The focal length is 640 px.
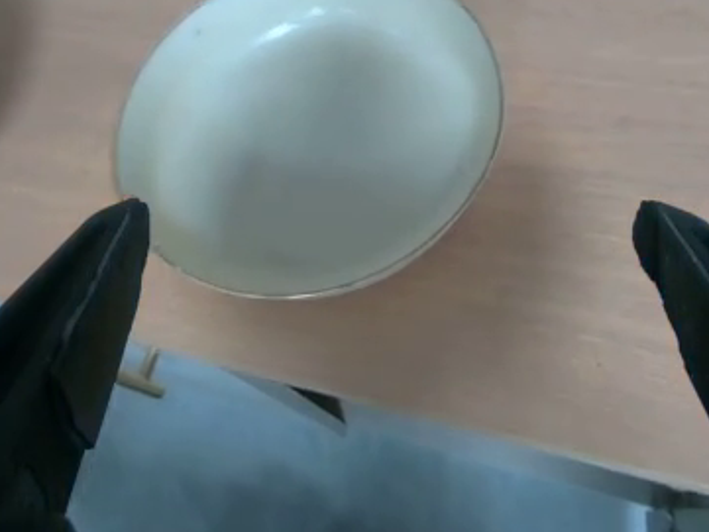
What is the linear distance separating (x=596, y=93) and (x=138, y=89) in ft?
0.574

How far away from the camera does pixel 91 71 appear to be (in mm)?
289

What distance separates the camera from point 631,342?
0.671ft

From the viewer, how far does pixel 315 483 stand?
974 mm

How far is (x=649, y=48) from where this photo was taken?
23.4 cm

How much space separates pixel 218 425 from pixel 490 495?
0.426 meters

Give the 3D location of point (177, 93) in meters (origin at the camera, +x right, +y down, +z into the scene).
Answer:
(-0.071, -0.070, 0.253)

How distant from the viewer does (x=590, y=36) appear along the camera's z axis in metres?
0.240

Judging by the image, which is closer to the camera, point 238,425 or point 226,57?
point 226,57

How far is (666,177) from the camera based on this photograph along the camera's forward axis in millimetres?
219

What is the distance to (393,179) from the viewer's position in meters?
0.237

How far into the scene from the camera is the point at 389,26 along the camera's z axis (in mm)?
248

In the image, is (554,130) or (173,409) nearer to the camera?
(554,130)

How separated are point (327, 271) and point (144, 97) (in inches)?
4.12

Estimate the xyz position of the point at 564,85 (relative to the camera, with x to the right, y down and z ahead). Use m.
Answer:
(0.079, -0.068, 0.236)

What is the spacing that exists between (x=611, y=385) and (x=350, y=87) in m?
0.145

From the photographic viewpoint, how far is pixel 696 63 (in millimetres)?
229

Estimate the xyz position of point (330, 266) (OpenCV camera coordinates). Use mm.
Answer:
(-8, 0, 220)

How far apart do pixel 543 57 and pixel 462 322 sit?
10.8 centimetres

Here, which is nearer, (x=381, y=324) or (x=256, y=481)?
(x=381, y=324)

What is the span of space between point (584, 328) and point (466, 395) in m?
0.044
